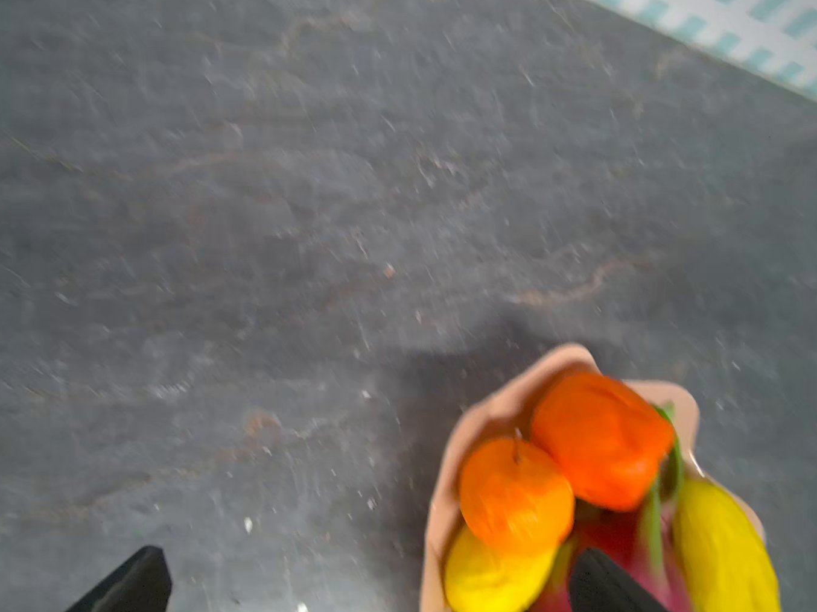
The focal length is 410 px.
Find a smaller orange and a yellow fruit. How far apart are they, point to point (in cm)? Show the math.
Smaller orange: at (518, 501), depth ≈ 22.1 cm
Yellow fruit: at (493, 582), depth ≈ 22.3 cm
Gap across the image ≈ 4.4 cm
Depth gap = 22.3 - 22.1 = 0.2 cm
Total distance = √(gap across the image² + depth gap²) = √(4.4² + 0.2²) = 4.4 cm
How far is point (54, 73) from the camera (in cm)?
27.1
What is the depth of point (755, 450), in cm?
38.9
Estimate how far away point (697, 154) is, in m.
0.45
